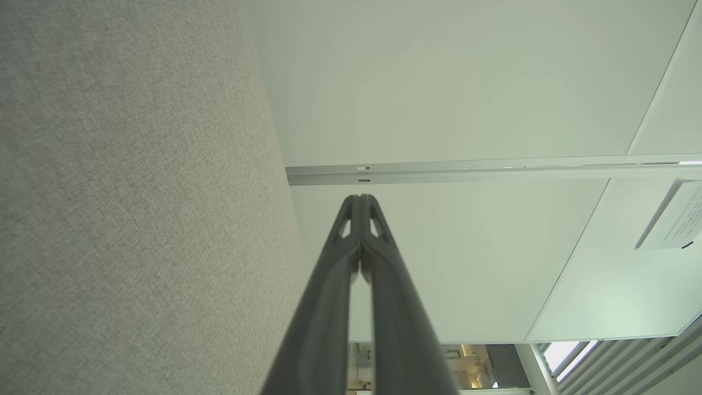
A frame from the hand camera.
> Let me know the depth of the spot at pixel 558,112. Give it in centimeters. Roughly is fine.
64cm.
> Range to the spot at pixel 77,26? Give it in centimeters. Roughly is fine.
13cm.
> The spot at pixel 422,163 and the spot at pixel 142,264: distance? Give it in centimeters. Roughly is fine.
67cm.
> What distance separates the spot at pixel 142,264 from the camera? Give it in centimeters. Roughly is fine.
16cm.
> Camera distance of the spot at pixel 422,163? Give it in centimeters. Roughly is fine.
74cm.
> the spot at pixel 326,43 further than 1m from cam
No.
